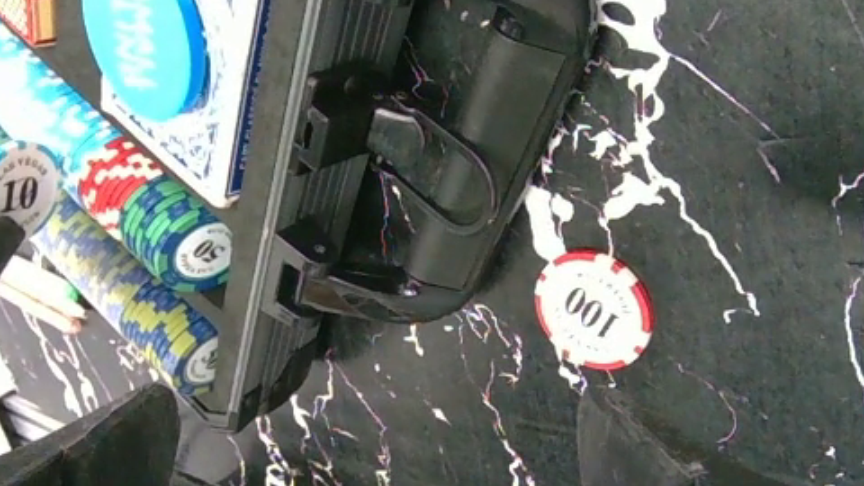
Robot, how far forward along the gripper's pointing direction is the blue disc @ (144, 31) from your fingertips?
roughly 11.5 cm
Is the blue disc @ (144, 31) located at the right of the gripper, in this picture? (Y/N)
N
